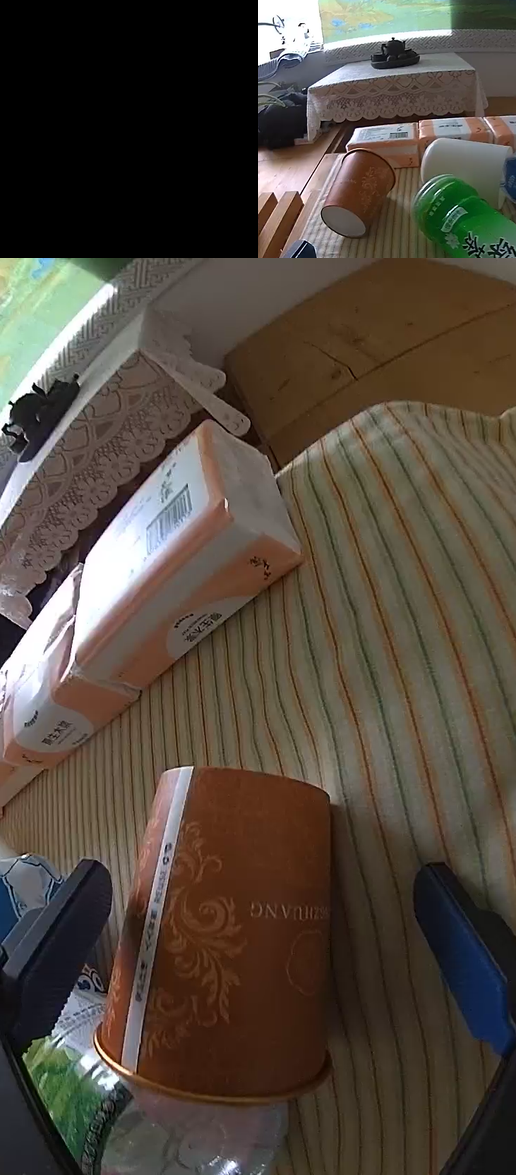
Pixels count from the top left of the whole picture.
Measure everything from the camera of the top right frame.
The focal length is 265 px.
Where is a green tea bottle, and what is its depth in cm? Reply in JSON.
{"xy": [475, 233], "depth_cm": 20.5}
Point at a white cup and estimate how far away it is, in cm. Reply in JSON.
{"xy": [462, 165], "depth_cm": 29.3}
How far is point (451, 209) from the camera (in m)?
0.230
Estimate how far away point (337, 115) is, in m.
1.099
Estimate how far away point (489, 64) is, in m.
1.674
